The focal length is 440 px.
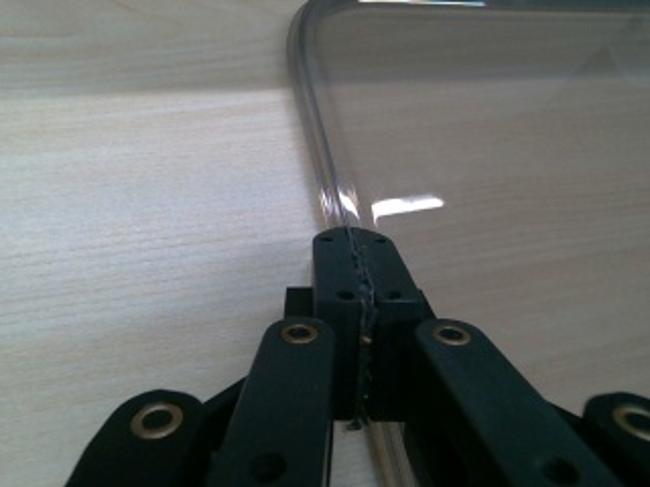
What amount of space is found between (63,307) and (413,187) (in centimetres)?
10.2

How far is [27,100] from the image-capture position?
12.1 centimetres

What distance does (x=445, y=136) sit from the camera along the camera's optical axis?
150mm

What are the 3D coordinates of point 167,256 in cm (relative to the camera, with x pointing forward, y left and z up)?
(11.3, 4.1, -0.3)

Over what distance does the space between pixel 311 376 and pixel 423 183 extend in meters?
0.093

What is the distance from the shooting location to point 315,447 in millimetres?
50

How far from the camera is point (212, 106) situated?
0.134 m

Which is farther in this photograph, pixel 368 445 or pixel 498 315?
pixel 498 315

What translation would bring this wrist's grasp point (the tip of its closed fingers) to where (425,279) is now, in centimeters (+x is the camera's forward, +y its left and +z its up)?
(1.4, -2.3, -0.3)

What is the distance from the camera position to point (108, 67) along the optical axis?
0.429 feet

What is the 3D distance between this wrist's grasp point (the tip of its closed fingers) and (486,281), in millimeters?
46

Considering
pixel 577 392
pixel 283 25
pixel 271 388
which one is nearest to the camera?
pixel 271 388

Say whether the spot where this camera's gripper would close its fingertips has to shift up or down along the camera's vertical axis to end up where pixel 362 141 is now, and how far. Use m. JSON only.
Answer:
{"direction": "up", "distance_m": 0.040}

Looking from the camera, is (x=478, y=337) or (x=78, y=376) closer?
(x=478, y=337)

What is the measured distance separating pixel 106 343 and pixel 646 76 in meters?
0.226

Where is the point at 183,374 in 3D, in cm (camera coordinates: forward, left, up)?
(10.3, 3.4, -3.1)

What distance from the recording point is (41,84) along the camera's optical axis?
12.4cm

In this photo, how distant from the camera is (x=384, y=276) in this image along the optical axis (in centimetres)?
8.5

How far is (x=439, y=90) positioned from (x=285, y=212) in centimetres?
7.6

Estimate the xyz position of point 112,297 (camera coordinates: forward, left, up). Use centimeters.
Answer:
(10.6, 5.2, -1.3)

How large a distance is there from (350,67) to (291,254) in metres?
0.073

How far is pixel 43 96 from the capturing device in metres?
0.122

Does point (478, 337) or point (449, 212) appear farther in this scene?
point (449, 212)

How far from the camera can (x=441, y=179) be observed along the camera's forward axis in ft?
0.467

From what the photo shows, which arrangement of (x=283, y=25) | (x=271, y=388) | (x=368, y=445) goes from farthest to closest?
(x=283, y=25), (x=368, y=445), (x=271, y=388)

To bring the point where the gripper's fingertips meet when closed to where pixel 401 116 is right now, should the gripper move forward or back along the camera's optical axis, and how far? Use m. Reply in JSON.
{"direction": "forward", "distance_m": 0.035}

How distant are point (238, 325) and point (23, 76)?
0.314 feet
